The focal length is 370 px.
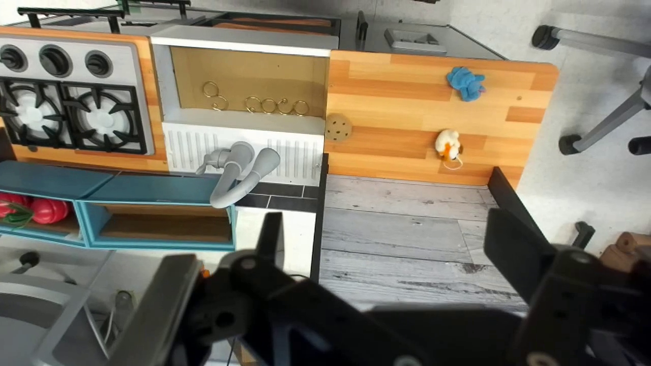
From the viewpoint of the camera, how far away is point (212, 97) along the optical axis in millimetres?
819

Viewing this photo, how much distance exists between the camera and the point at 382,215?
28.15 inches

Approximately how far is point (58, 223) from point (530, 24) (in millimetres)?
1419

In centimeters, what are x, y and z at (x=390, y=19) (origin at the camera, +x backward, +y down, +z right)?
(-118.8, -52.8, 19.9)

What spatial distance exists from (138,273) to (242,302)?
195.9cm

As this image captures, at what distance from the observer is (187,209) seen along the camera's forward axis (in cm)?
86.0

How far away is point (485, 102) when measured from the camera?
70.0cm

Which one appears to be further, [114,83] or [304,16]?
[304,16]

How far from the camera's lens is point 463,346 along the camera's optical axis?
0.08 metres

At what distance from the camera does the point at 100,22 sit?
2.725 feet

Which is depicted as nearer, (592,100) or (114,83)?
(114,83)

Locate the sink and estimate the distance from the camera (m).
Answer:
(274, 123), 0.803 m

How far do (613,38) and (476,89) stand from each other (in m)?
0.84

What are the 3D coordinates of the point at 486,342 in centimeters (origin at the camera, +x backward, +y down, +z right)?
(-8.2, 3.5, 3.5)

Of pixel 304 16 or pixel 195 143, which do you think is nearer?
pixel 195 143

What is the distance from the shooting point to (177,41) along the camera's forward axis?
0.73 metres

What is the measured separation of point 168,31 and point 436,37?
0.61m

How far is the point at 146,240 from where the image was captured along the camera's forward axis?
2.691 feet
